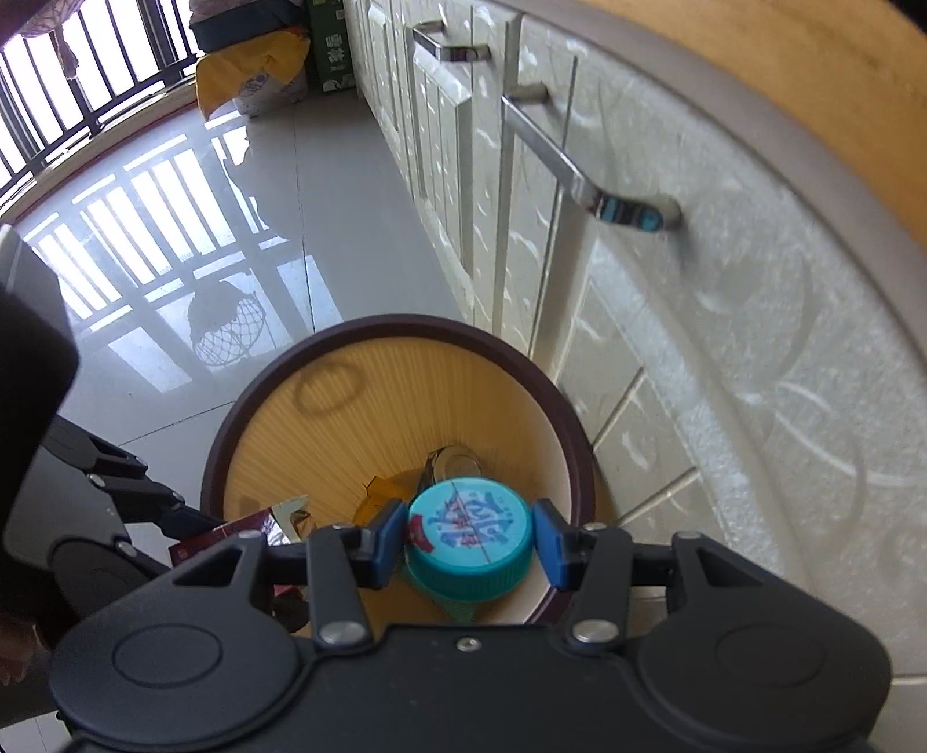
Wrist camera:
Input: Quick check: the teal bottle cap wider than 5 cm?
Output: Nope.
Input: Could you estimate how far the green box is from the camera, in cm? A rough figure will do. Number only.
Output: 90
